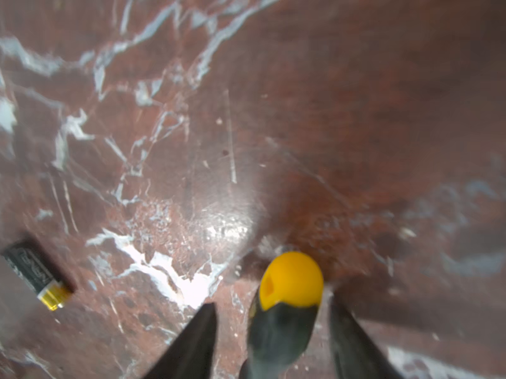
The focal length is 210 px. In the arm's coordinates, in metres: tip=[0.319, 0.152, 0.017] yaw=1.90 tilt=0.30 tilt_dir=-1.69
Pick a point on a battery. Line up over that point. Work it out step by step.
Battery: at (23, 255)
Spot straight below the gripper: (272, 312)
Offset right in the image ≈ -0.173 m
Offset up in the image ≈ -0.009 m (measured parallel to the ground, though from here the point appears above the landing spot)
Image right, in the arm's axes = (cos(yaw), sin(yaw)) = (cos(1.90), sin(1.90)) = (-0.323, 0.946)
Image up, in the arm's axes = (-sin(yaw), cos(yaw)) = (-0.946, -0.323)
Move = offset right · image right + offset up · image up = -0.173 · (-0.323, 0.946) + (-0.009) · (-0.946, -0.323) = (0.064, -0.161) m
Goal = tip + move = (0.319, 0.152) + (0.064, -0.161) = (0.383, -0.009) m
Length of the move = √(0.064² + (-0.161)²) = 0.173 m
Lined up before moving (within 0.02 m)? 0.173 ≥ 0.02, so no
